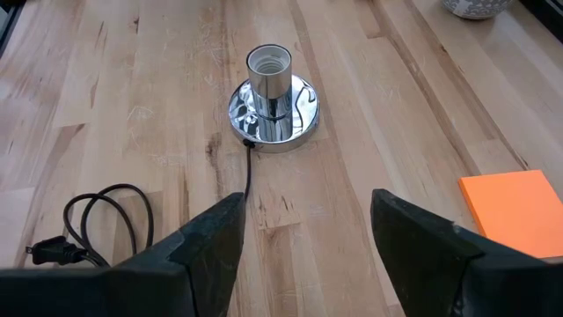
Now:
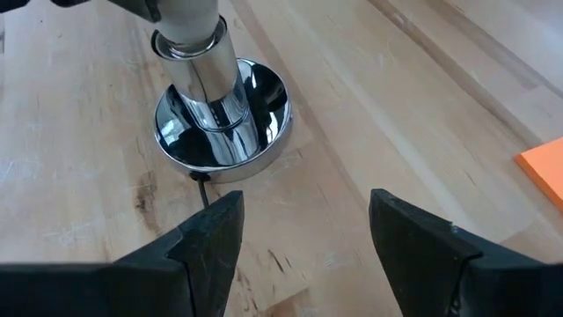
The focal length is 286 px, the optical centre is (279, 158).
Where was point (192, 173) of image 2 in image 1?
[244, 140]
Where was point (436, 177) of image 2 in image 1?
[401, 179]
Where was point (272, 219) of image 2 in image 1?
[288, 179]
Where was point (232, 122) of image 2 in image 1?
[278, 116]
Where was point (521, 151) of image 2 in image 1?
[463, 176]
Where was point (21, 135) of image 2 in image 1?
[141, 91]
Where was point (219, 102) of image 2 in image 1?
[275, 100]
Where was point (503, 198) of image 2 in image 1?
[440, 202]
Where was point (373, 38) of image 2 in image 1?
[390, 78]
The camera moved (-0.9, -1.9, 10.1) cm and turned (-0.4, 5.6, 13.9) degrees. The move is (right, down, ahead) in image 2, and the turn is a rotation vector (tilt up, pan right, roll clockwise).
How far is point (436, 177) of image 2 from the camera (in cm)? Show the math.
Match in image 1: (401, 179)
Lens distortion: small
With the camera's turn undone = (401, 179) rotated by (0.4, -5.6, -13.9) degrees = (371, 151)
Disparity in x = 371 - 436 = -65 px
Pixels from centre = 371 - 279 = 92 px
Depth = (focal length * move right - pixels from centre * move ahead) / disparity = (286 * (-0.9) - 92 * 10.1) / (-65) = (-257.4 - 929.2) / (-65) = -1186.6 / (-65) = 18.3 cm
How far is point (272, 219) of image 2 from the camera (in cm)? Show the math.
Match in image 1: (288, 179)
Lens distortion: small
With the camera's turn undone = (288, 179) rotated by (0.4, -5.6, -13.9) degrees = (265, 178)
Disparity in y = 178 - 219 = -41 px
Pixels from centre = 178 - 158 = 20 px
Depth = (focal length * move down - pixels from centre * move ahead) / disparity = (286 * (-1.9) - 20 * 10.1) / (-41) = (-543.4 - 202) / (-41) = -745.4 / (-41) = 18.2 cm
